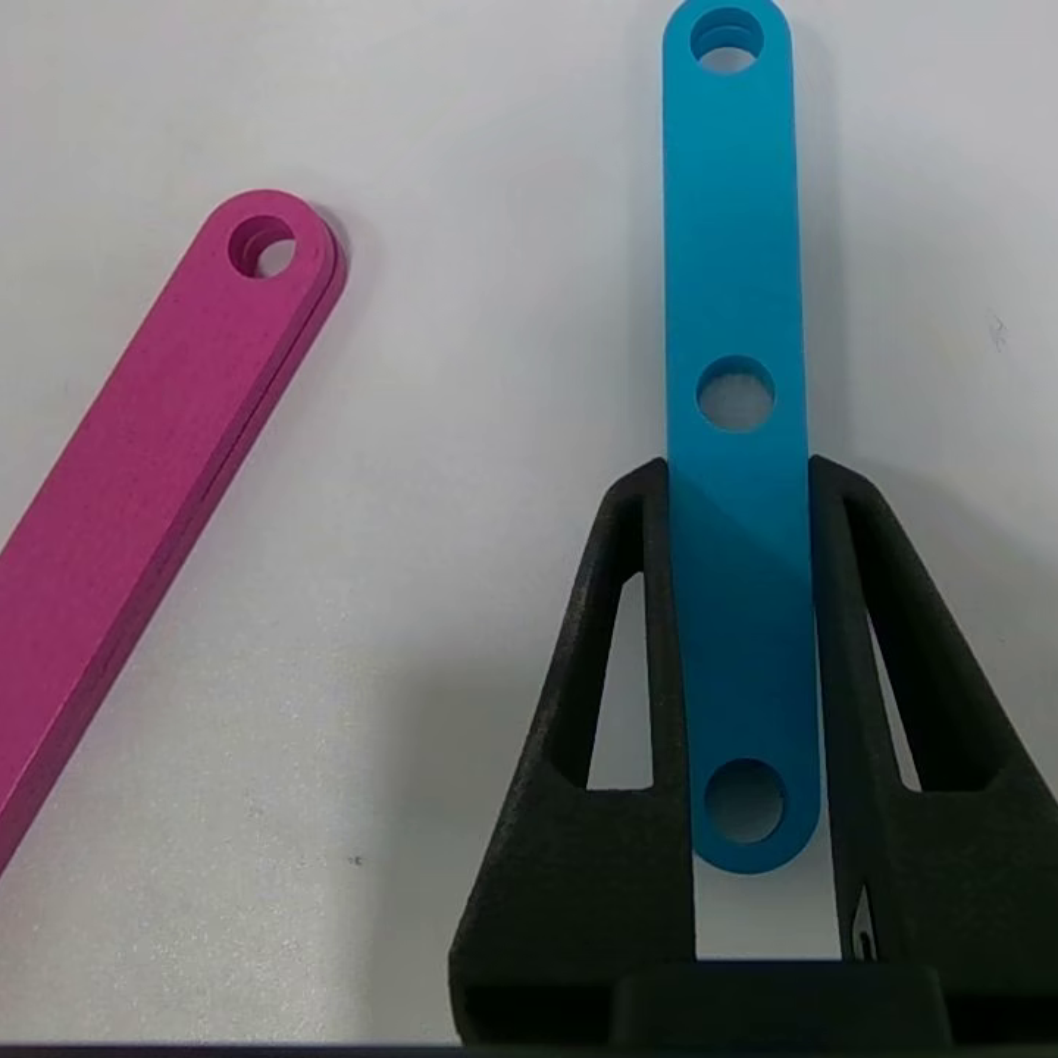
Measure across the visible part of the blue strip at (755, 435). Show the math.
Actual span ≈ 1.7 cm
Endpoints: (665, 439), (806, 433)
Span in the image = √((806 − 665)² + (439 − 433)²) = 141 px
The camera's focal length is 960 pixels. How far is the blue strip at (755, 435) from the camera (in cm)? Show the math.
Depth = focal length × actual span / span in the image = 960 × 1.7 / 141 = 11.6 cm
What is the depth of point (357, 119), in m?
0.130
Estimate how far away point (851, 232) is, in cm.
12.8
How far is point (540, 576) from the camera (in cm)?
12.1
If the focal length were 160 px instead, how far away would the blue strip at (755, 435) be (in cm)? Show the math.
Depth = focal length × actual span / span in the image = 160 × 1.7 / 141 = 1.9 cm
